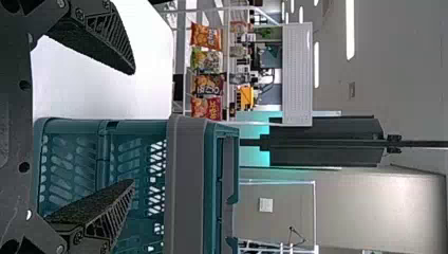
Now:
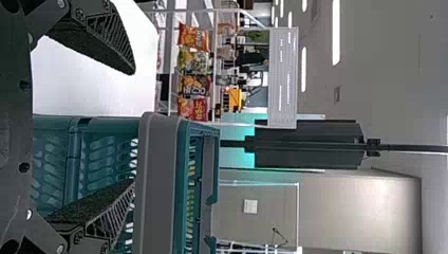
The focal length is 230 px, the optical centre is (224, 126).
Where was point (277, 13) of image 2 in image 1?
[287, 8]
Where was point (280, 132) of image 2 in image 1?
[296, 130]
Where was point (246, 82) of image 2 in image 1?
[258, 79]
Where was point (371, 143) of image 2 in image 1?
[391, 139]
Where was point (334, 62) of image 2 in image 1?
[348, 57]
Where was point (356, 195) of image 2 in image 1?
[375, 193]
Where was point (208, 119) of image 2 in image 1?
[222, 118]
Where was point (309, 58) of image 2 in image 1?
[321, 53]
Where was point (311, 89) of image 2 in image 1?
[324, 85]
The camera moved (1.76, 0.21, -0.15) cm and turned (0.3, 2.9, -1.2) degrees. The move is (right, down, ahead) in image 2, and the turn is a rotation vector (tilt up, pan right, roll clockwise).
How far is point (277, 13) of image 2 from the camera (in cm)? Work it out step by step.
Same point in image 1: (287, 8)
Lens distortion: small
Without the rotation = (287, 8) rotated by (-0.3, -2.9, 1.2) degrees = (277, 12)
Shift in y = 12 - 13 = -1 px, too small to triangulate
Depth ~ 620.3 cm
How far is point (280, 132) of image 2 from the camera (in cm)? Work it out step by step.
Same point in image 1: (296, 130)
Lens distortion: small
Without the rotation = (296, 130) rotated by (-0.3, -2.9, 1.2) degrees = (283, 133)
Shift in x = 283 - 280 = 3 px, too small to triangulate
Depth ~ 154.9 cm
